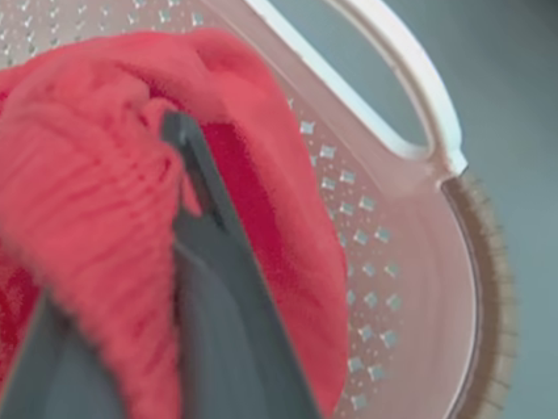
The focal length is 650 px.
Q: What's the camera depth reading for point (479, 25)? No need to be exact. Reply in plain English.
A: Depth: 41 cm.
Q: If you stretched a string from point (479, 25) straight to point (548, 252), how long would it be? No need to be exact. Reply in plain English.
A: I get 14 cm.
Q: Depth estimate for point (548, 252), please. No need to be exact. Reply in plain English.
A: Somewhere near 41 cm.
